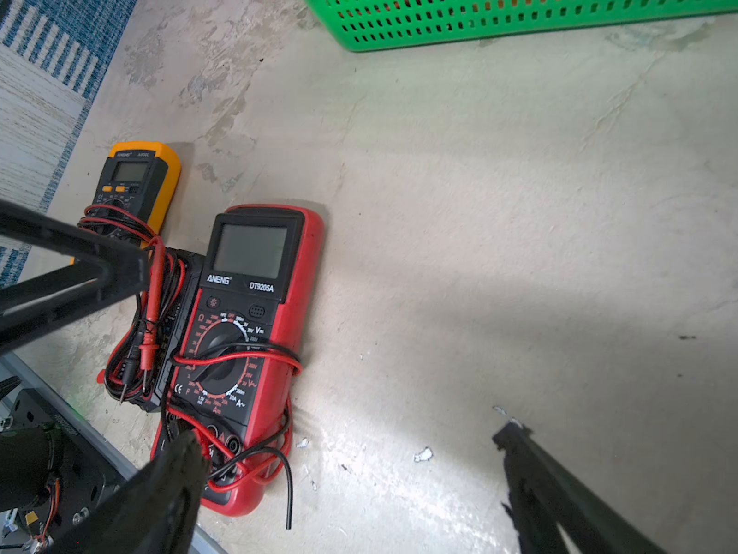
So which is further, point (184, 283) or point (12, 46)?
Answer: Point (12, 46).
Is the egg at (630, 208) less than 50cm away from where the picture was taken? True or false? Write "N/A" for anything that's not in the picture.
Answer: N/A
